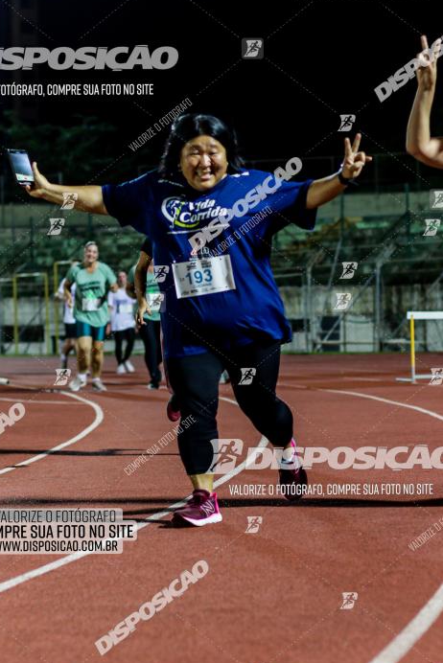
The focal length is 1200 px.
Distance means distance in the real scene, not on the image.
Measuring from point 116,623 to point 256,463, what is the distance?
5132 mm

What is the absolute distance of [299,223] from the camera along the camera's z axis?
21.9 feet

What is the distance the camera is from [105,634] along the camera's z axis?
14.7 ft

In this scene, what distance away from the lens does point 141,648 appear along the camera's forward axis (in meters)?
4.29

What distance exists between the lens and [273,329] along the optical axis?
22.4 feet

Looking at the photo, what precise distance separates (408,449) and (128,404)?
22.0 feet

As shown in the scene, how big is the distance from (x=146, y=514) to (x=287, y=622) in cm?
264

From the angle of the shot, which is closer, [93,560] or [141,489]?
[93,560]

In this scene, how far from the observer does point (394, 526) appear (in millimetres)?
6572

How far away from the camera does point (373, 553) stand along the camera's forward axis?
5855 mm

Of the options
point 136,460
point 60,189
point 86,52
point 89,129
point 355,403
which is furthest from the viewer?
point 89,129

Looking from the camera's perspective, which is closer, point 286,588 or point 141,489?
point 286,588

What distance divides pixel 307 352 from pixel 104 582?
2891 cm

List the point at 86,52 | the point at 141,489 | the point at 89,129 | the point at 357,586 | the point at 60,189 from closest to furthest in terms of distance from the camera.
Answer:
the point at 357,586
the point at 60,189
the point at 141,489
the point at 86,52
the point at 89,129

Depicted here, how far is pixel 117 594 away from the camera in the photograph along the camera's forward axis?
5.13 meters

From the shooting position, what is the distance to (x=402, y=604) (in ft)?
15.8

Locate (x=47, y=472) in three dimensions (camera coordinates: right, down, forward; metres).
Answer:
(-1.34, 1.09, 9.24)

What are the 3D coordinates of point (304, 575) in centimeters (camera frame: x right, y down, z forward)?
(37, 110, 542)

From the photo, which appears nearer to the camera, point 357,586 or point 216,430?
point 357,586

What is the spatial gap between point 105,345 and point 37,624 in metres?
32.9

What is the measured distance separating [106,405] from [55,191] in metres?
10.1

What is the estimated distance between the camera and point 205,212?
662cm

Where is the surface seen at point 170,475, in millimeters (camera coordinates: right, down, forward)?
(-384, 1079, 8980)
